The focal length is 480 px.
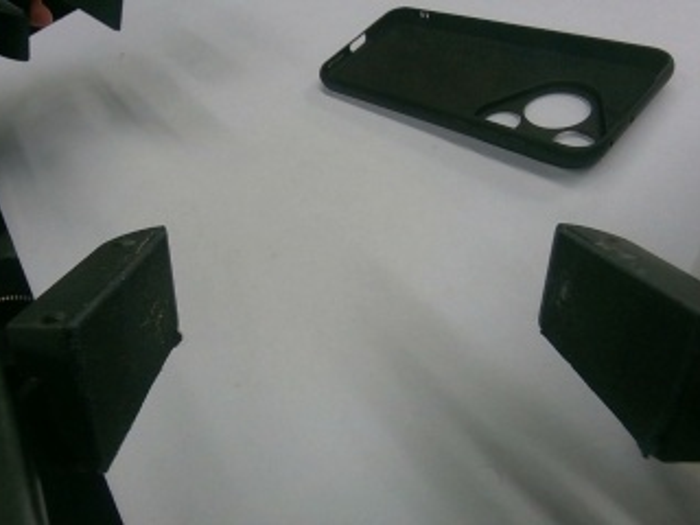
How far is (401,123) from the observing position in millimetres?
246

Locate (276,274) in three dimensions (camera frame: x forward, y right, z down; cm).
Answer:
(20.7, -3.2, 0.5)

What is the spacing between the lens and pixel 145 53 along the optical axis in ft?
1.22

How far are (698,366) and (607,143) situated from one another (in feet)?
0.51

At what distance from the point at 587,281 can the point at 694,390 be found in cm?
2.4

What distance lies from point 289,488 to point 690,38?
26.6cm

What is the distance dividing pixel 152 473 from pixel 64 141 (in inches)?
10.33

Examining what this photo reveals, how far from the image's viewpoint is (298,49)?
0.32 m

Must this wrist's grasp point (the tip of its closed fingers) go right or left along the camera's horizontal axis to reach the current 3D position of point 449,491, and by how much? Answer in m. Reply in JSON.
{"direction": "right", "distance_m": 0.026}

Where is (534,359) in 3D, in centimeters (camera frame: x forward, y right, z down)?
(15.9, 6.0, 3.2)

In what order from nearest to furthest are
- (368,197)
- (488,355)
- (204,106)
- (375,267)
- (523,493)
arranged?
(523,493) < (488,355) < (375,267) < (368,197) < (204,106)

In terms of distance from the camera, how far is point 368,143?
0.24 metres

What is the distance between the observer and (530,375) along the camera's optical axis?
156 mm

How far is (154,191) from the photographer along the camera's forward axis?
0.26 meters

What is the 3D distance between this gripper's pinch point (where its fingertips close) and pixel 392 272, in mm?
81

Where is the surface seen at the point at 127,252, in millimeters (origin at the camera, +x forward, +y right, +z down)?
(90, -43, -2)

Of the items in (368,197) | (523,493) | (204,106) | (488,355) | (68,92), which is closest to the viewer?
(523,493)

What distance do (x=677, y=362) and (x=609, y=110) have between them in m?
0.18

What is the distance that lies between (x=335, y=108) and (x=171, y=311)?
0.639ft

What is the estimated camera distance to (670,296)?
7.2cm

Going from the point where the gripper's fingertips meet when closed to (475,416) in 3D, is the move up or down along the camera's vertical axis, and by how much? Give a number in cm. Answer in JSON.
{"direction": "down", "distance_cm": 4.2}

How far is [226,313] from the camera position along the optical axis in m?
0.20

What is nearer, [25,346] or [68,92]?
[25,346]

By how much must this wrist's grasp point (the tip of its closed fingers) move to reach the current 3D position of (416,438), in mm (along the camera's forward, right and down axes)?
(40, 18, 50)

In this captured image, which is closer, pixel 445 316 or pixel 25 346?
pixel 25 346

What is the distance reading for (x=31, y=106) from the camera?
0.37 meters
